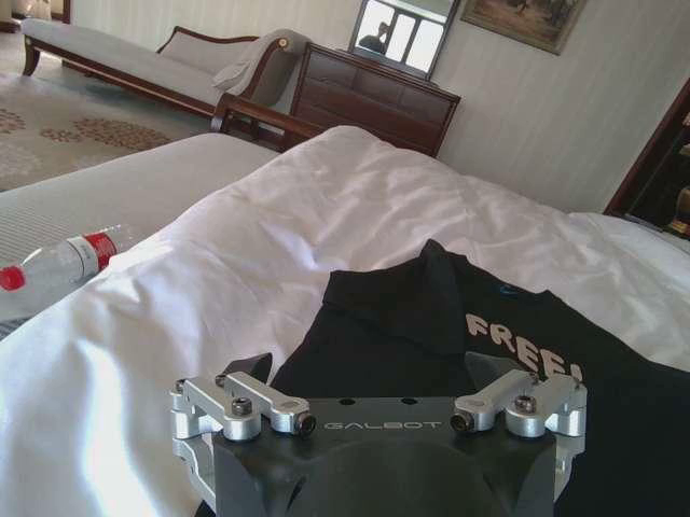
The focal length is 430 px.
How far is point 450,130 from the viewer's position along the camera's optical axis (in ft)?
11.568

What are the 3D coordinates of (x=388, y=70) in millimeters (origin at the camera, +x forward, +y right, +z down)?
(2986, 298, -1370)

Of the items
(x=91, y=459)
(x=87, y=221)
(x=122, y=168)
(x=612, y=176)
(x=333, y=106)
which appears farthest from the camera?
(x=612, y=176)

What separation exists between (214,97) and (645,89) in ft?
10.568

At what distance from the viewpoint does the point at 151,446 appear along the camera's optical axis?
28.0 centimetres

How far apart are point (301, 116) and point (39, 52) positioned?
6.306 feet

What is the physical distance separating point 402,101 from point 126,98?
7.242 feet

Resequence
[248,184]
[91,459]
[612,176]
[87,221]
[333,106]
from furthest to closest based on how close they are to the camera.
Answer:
[612,176] > [333,106] > [87,221] > [248,184] > [91,459]

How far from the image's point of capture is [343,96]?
3078 mm

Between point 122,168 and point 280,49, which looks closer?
point 122,168

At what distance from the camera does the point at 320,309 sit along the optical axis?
48.8cm

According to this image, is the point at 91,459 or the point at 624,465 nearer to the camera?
the point at 91,459

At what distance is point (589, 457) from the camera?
0.399 m

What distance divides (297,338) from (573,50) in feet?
12.066

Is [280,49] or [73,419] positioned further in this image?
[280,49]

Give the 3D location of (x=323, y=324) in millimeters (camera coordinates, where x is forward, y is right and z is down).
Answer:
(460, -24, 65)

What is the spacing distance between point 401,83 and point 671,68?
2044mm

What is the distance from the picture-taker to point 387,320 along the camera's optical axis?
49.9cm

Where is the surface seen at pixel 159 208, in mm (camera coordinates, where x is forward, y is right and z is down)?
(969, -428, -128)

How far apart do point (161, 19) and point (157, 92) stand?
0.965 metres

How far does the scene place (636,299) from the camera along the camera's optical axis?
36.87 inches

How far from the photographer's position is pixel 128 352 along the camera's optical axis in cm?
31.8

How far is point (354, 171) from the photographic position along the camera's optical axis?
112.0 cm
